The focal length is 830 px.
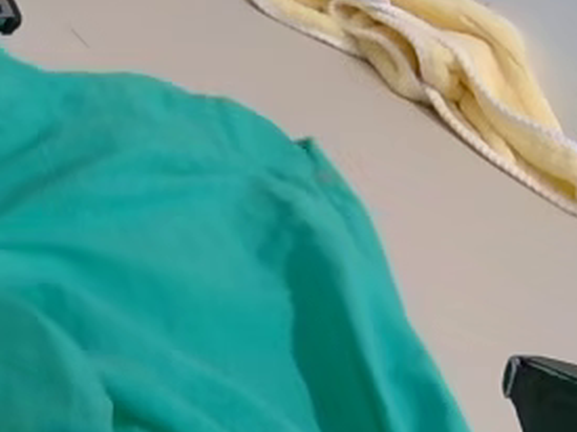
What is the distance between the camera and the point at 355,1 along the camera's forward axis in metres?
0.745

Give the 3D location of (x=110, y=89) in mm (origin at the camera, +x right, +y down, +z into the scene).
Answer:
(-80, -57, 369)

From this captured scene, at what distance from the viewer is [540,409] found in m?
0.102

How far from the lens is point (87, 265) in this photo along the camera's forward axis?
0.267 m

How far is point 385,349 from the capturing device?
29.0 centimetres

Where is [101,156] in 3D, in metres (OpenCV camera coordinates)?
(-0.074, -0.024, 0.321)

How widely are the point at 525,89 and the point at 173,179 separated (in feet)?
1.495

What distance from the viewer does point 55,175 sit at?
0.992ft

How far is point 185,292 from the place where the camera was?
277 mm

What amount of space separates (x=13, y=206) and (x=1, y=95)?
0.076 m

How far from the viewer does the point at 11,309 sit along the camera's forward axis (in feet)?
0.625

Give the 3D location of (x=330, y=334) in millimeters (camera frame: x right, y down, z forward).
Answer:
(14, 41, 289)

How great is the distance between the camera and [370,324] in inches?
11.57

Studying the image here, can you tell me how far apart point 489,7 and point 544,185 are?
0.600 feet

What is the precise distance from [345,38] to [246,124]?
35.2 cm

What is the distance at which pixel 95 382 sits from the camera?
0.589 ft
